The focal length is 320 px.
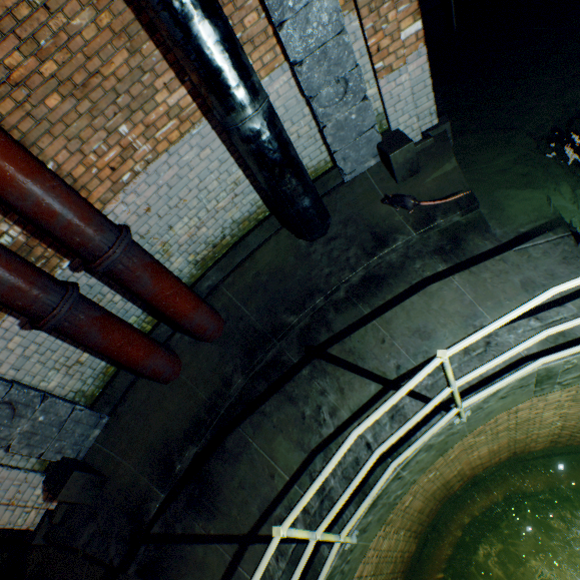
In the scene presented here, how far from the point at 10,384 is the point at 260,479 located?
9.65ft

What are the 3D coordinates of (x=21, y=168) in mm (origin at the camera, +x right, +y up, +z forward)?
(-2272, 1020, 2684)

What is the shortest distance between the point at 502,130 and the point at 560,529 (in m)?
11.6

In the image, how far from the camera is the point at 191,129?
12.6 ft

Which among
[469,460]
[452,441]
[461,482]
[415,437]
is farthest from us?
[461,482]

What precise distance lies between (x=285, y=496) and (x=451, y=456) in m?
3.09

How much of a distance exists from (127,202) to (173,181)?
61 cm

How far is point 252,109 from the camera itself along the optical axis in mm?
3409

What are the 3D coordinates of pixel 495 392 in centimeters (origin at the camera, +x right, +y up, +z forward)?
(178, -89, 281)

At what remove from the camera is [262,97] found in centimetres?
346

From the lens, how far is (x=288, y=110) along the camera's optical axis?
4.15 metres

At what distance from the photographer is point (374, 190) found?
466cm

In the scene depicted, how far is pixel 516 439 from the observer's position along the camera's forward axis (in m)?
5.49

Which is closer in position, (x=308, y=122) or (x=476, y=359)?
(x=476, y=359)

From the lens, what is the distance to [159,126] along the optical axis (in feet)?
12.1

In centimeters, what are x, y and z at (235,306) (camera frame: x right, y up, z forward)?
(-80, -24, 468)

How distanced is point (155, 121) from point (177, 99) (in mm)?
347

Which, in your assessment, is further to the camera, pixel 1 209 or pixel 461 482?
pixel 461 482

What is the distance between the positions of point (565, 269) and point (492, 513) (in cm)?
1051

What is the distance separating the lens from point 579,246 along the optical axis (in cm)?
325

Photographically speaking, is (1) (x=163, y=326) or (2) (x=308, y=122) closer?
(2) (x=308, y=122)

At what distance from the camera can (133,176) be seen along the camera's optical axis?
3779 mm

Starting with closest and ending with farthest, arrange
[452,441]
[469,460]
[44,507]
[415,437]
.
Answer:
[415,437], [452,441], [44,507], [469,460]
